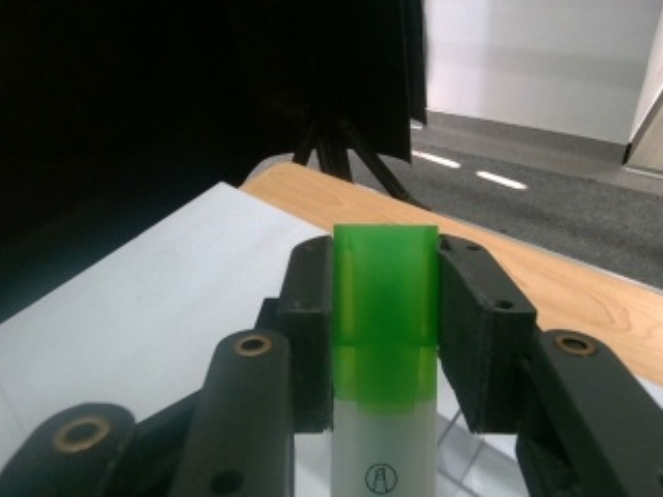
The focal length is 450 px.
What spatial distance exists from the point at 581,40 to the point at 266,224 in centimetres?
131.2

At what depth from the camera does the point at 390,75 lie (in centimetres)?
124.7

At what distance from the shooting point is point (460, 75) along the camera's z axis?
5.371 ft

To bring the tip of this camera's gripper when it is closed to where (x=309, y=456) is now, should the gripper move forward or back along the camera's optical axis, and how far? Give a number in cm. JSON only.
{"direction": "forward", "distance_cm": 17.9}

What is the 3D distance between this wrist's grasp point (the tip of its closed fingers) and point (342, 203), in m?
0.417

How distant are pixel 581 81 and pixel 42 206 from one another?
1.549 m

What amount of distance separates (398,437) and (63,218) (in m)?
1.209

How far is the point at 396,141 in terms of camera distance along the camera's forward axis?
1.389 meters

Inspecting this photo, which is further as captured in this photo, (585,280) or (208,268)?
(208,268)

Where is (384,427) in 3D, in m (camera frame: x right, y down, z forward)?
(0.010, 0.033, 0.082)

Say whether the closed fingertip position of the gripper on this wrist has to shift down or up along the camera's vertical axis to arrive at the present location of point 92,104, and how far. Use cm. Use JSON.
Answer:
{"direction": "up", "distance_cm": 33.5}

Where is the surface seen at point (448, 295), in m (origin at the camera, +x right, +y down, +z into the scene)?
(0.022, 0.009, 0.085)

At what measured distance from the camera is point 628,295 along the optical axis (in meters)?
0.357

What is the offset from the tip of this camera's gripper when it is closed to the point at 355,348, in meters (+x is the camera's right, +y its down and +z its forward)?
(-0.008, 0.013, -0.025)

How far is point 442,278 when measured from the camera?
8.8 centimetres

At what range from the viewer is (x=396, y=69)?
1222mm

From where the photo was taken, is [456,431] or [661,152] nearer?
[456,431]

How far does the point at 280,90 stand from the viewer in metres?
1.426

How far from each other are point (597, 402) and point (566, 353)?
11mm

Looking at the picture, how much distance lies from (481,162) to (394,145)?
404 millimetres

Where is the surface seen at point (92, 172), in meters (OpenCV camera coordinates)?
(-0.575, -0.182, 1.097)

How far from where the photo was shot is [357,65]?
1.293 m

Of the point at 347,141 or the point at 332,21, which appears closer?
the point at 332,21

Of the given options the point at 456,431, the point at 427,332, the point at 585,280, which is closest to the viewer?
the point at 427,332

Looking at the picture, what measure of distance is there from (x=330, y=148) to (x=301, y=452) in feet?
4.339

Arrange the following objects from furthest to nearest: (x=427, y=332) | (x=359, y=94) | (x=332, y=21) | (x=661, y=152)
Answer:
(x=661, y=152) → (x=359, y=94) → (x=332, y=21) → (x=427, y=332)

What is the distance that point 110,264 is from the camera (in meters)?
0.485
